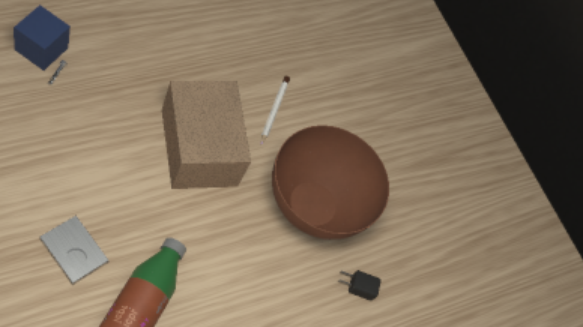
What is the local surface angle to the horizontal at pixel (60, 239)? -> Around 0 deg
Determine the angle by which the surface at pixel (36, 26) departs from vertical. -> Around 90 deg
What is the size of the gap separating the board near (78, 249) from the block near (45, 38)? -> Around 8.7 inches
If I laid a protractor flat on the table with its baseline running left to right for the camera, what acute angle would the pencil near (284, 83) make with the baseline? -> Around 73 deg
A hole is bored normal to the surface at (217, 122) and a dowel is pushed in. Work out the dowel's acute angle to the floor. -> Around 90 deg
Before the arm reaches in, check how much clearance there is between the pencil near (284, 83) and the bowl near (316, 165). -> Around 2.2 inches
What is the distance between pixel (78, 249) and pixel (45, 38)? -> Around 11.3 inches
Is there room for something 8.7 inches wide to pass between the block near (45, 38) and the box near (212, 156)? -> No
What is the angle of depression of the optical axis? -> Around 57 deg
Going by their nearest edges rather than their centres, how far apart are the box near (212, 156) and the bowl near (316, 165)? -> Around 1.2 inches
